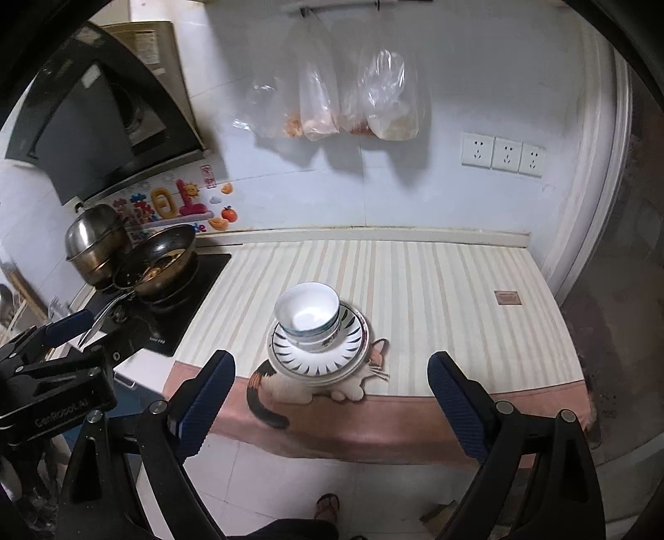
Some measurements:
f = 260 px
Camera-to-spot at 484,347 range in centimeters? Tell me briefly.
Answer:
I'd estimate 47.6 centimeters.
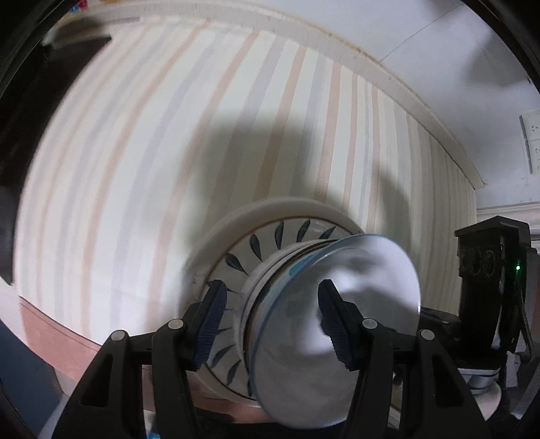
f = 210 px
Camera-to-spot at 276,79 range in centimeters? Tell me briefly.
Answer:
I'd estimate 24.5 centimeters.
